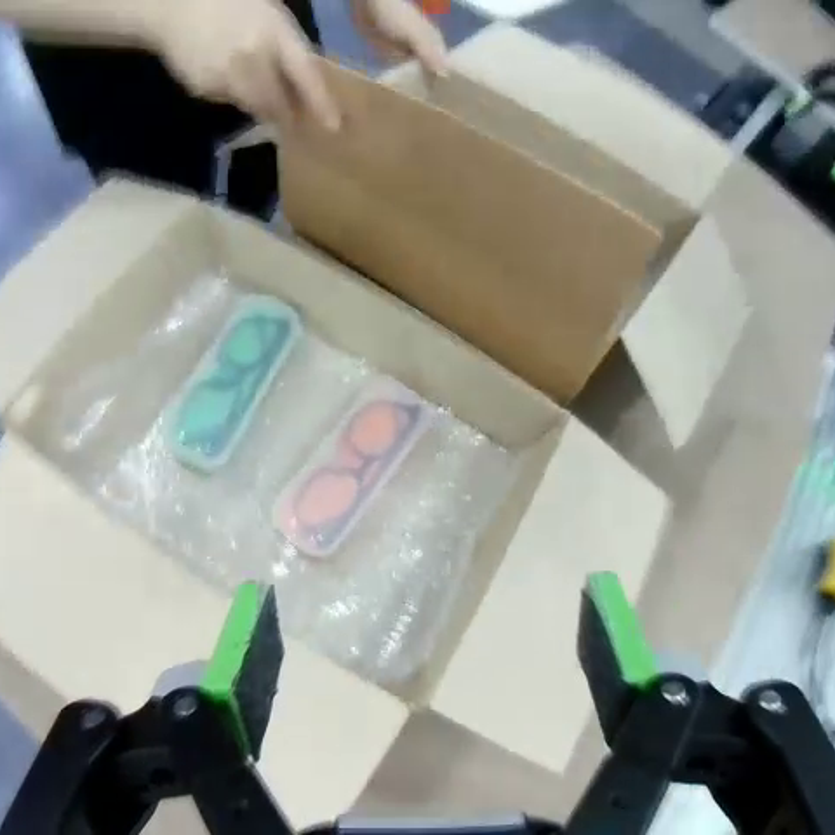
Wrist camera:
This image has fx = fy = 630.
**Need the mint pack seen at column 228, row 381's length.**
Judging from the image, the mint pack seen at column 228, row 381 is about 0.161m long.

**What's the distance to the pink pack seen at column 348, row 467 from the camera position?**
Relative to the camera, the pink pack seen at column 348, row 467 sits at a depth of 0.536m.

